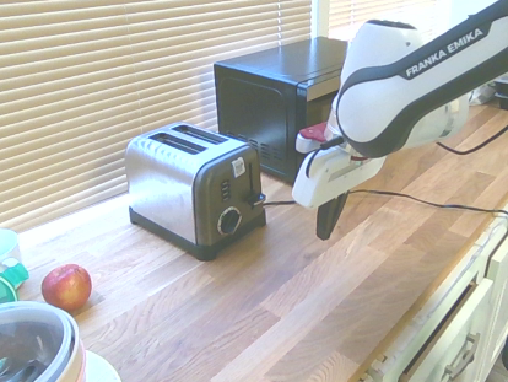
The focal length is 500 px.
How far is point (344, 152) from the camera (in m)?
0.687
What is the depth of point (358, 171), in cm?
74.5
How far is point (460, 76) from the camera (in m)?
0.470
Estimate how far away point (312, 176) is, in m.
0.658
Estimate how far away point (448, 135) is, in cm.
61.2
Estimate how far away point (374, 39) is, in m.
0.613
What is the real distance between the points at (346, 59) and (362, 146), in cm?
15.8
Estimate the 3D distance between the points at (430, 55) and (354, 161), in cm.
24.0
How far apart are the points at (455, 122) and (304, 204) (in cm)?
22.1
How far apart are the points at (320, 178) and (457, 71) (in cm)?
24.3
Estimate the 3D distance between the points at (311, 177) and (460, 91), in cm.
24.3
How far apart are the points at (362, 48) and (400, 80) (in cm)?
13.5
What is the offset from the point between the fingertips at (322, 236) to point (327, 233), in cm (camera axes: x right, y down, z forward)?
0.7, -0.6, -1.8
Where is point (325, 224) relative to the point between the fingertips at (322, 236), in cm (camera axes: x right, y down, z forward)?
0.4, -2.3, -3.0
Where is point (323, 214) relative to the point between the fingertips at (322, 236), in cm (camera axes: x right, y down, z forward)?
0.0, -3.8, -3.5
